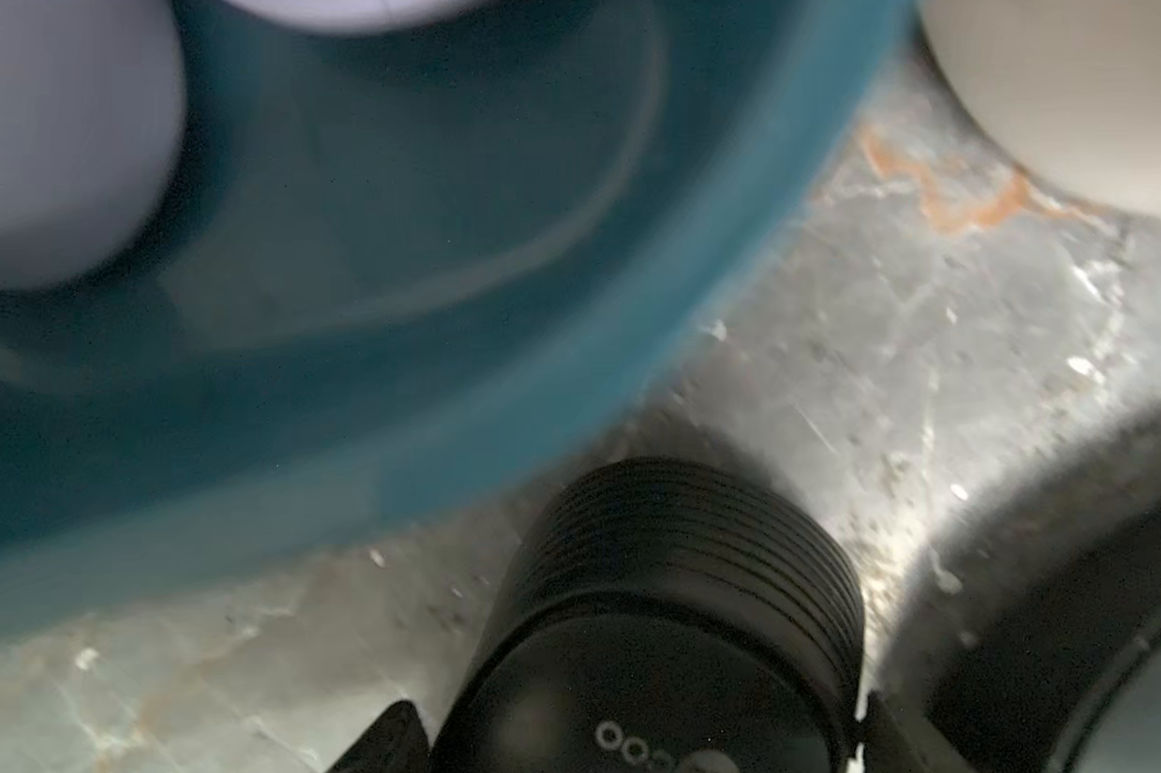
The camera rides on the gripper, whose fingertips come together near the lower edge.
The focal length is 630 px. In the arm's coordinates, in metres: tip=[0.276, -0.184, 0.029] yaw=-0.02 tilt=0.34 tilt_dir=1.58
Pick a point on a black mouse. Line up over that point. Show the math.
Black mouse: at (647, 758)
Where the gripper would land: (649, 747)
Error right in the image ≈ 0.000 m
Error up in the image ≈ 0.005 m
Image right, in the arm's axes = (cos(yaw), sin(yaw)) = (cos(-0.02), sin(-0.02)) = (1.000, -0.020)
Image up, in the arm's axes = (-sin(yaw), cos(yaw)) = (0.020, 1.000)
Move = error right * image right + error up * image up = 0.000 * (1.000, -0.020) + 0.005 * (0.020, 1.000) = (0.000, 0.005) m
Goal = tip + move = (0.276, -0.184) + (0.000, 0.005) = (0.276, -0.179) m
Length of the move = sqrt(0.000^2 + 0.005^2) = 0.005 m
Lined up before moving (within 0.02 m)? 0.005 < 0.02, so yes
